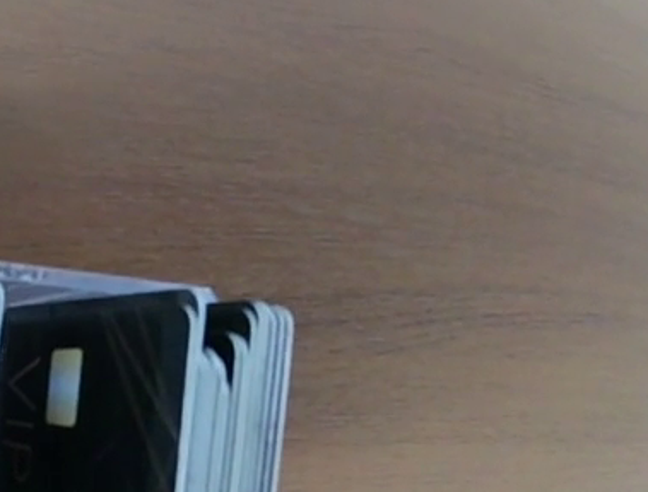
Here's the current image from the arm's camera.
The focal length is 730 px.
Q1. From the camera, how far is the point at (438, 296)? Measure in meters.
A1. 0.20 m

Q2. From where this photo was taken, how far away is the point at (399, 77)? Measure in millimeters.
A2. 212 mm

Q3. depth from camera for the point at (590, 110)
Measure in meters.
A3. 0.26 m

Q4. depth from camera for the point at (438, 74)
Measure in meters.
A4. 0.22 m

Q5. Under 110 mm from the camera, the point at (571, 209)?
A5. No

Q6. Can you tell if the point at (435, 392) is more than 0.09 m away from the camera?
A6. Yes

